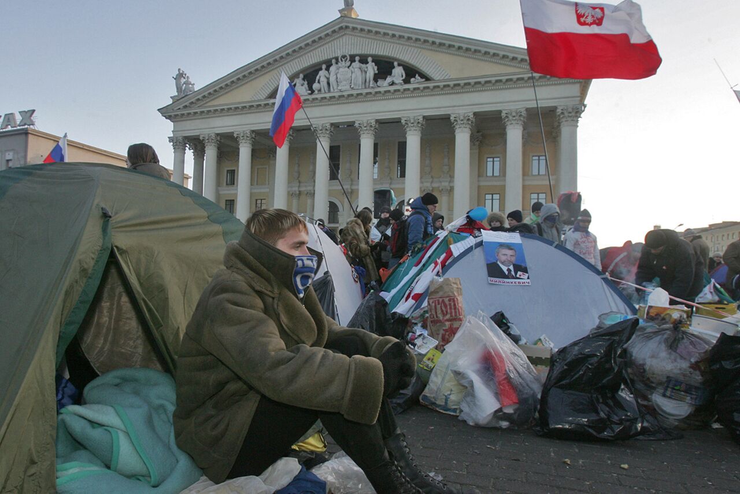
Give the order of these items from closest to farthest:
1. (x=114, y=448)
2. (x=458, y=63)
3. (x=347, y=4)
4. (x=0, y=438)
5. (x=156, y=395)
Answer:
(x=0, y=438)
(x=114, y=448)
(x=156, y=395)
(x=458, y=63)
(x=347, y=4)

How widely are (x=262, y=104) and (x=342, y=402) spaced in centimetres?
3333

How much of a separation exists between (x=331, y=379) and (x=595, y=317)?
156 inches

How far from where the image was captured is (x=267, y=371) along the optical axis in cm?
174

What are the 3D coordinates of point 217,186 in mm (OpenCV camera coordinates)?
(-11253, -4446, 36781)

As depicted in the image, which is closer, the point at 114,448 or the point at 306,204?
the point at 114,448

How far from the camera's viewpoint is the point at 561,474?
108 inches

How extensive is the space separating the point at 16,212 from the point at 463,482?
269 cm

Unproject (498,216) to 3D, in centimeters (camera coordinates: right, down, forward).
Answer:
(184, -44, 713)

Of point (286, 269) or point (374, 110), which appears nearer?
point (286, 269)

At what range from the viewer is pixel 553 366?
356 centimetres

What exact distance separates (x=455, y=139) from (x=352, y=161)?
752 cm

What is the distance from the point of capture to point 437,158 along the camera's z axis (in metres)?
32.9

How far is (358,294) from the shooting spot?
726cm

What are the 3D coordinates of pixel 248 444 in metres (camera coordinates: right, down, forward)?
(-0.48, 0.78, 1.96)

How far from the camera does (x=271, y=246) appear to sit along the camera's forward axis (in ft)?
6.58

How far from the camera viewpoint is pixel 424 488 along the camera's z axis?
217cm

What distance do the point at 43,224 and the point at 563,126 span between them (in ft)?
91.9

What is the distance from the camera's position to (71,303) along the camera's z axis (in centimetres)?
221

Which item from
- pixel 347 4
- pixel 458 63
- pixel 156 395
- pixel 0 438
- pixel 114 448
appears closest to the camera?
pixel 0 438

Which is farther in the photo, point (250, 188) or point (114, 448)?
point (250, 188)

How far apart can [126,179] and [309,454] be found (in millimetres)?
1911

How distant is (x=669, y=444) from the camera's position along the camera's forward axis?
10.8 ft
